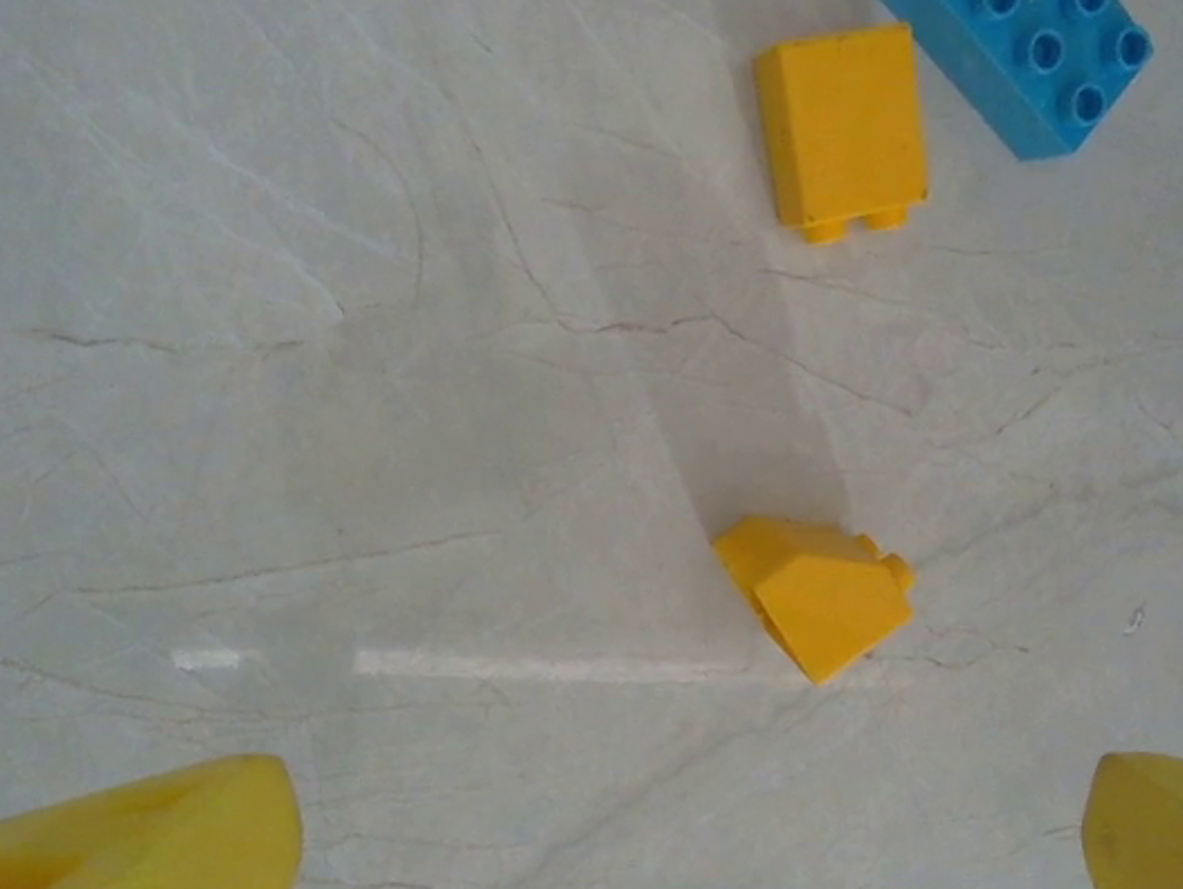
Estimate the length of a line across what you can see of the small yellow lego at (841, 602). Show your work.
Real size ≈ 3.7 cm
Edges: (781, 520), (874, 647)
Apparent size = √((874 - 781)² + (647 - 520)²) = 157 px
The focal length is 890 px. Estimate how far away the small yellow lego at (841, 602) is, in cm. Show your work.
Depth = focal length × real size / apparent size = 890 × 3.7 / 157 = 21.0 cm
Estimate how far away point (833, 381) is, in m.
0.220
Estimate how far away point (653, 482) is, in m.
0.214
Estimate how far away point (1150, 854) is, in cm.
8.1
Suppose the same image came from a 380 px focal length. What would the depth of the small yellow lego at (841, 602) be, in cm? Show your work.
Depth = focal length × real size / apparent size = 380 × 3.7 / 157 = 9.0 cm
